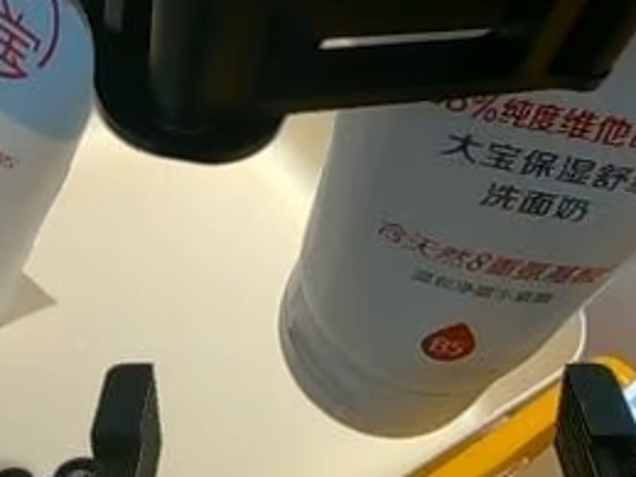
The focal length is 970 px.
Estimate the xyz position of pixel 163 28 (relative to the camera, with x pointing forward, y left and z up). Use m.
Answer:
(0.086, 0.014, 0.019)

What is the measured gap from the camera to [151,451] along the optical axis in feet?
0.497

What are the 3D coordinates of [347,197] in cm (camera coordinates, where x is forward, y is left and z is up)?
(15.1, -0.5, 0.6)

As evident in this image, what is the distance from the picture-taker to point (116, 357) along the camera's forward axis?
1.278ft

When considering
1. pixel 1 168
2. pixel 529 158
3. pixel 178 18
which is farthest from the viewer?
pixel 1 168

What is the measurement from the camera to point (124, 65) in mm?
96

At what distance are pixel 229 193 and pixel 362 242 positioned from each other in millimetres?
332

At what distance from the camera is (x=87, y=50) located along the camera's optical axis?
0.275m

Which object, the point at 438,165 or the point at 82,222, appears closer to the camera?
the point at 438,165

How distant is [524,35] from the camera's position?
10.1 centimetres

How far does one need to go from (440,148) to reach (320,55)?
3.8cm

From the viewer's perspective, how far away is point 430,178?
5.32 inches

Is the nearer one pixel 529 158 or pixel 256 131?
pixel 256 131

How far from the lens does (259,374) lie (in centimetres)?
41.3

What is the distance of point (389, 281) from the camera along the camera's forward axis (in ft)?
0.513

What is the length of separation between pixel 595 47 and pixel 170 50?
47mm

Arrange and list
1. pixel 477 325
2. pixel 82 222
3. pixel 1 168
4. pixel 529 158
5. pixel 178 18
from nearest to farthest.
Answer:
1. pixel 178 18
2. pixel 529 158
3. pixel 477 325
4. pixel 1 168
5. pixel 82 222

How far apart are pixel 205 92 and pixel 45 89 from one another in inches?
8.17

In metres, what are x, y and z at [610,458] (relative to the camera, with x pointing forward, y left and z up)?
(0.143, -0.043, -0.032)

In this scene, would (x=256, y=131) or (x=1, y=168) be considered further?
(x=1, y=168)

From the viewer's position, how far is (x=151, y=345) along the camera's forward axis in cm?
40.0

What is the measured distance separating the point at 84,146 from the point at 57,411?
0.148 m

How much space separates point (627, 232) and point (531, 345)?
36mm
